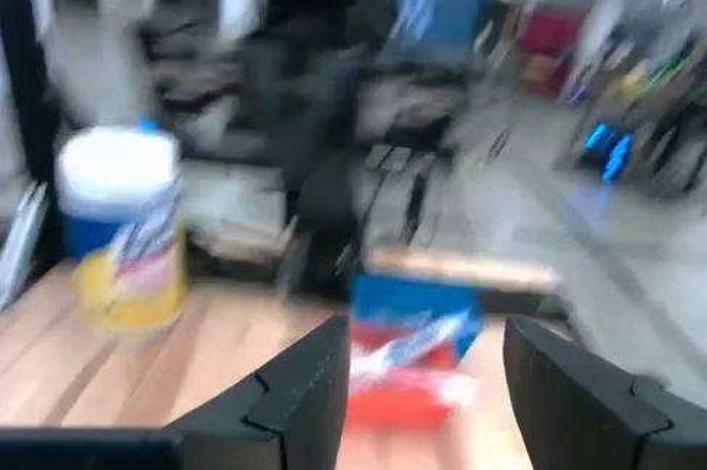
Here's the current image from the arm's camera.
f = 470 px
- Looking at this picture, how long is the wipes canister? I need it in millimeters.
- 221 mm.
- How far away from the viewer does the wipes canister sit? I need it in millimeters.
- 456 mm.
